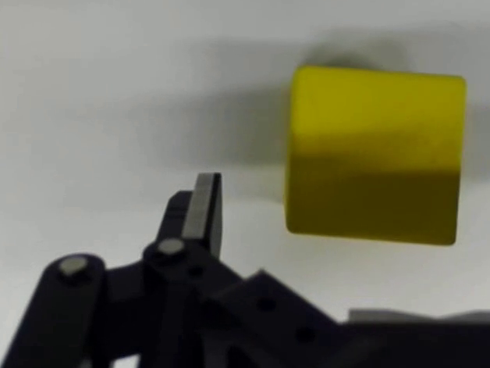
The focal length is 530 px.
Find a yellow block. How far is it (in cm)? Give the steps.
Position in the image: (374, 161)
Endpoints: (288, 149), (460, 161)
Apparent span = √((460 - 288)² + (161 - 149)²) = 172 px
Real span ≈ 5.0 cm
Depth = focal length · real span / apparent span = 530 · 5.0 / 172 = 15.4 cm
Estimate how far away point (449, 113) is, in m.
0.156
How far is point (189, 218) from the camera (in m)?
0.131
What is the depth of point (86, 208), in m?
0.209
